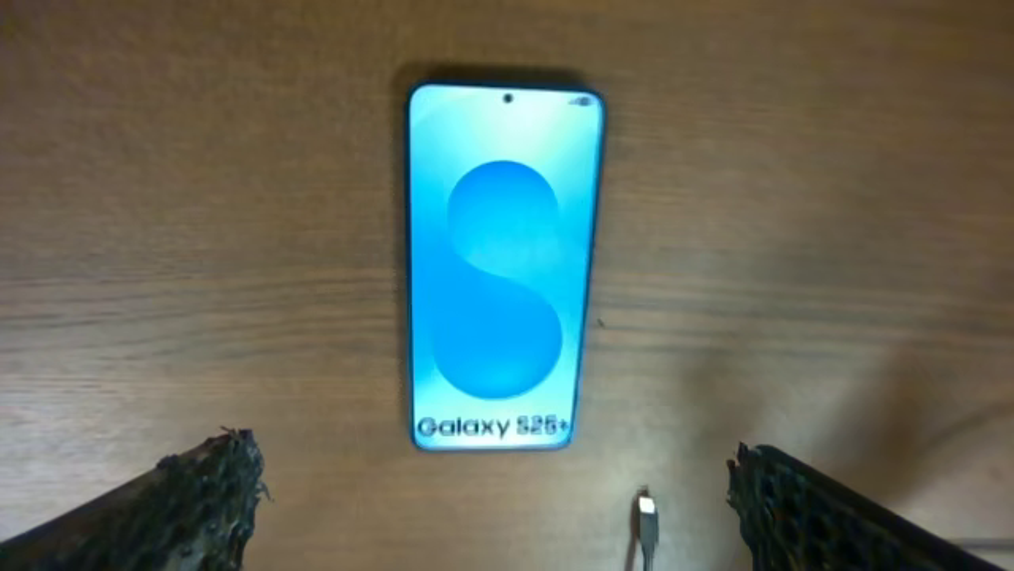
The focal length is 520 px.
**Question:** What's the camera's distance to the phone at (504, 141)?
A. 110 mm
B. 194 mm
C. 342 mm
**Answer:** B

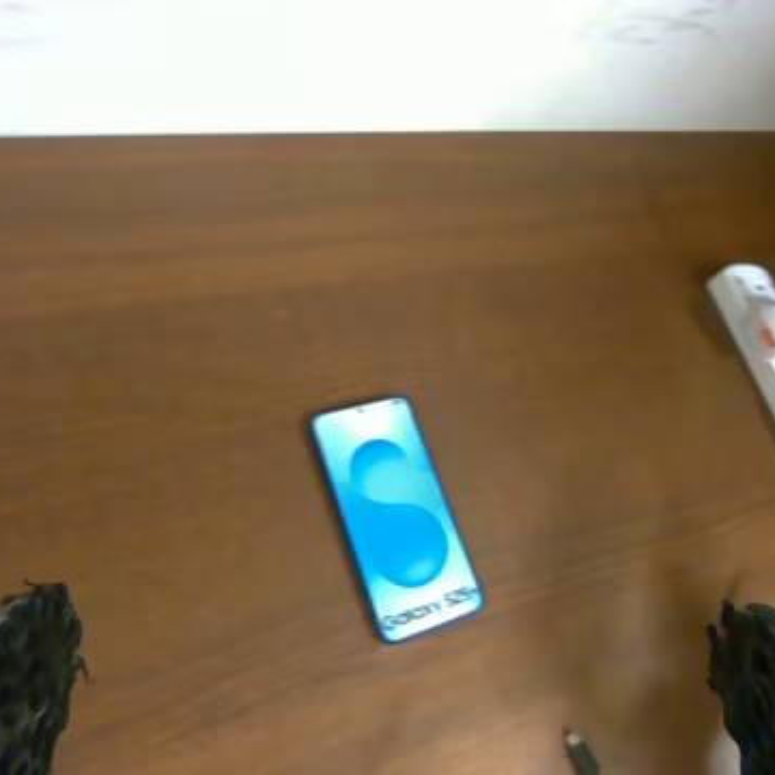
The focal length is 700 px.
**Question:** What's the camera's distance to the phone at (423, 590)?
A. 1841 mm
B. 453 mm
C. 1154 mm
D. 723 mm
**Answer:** B

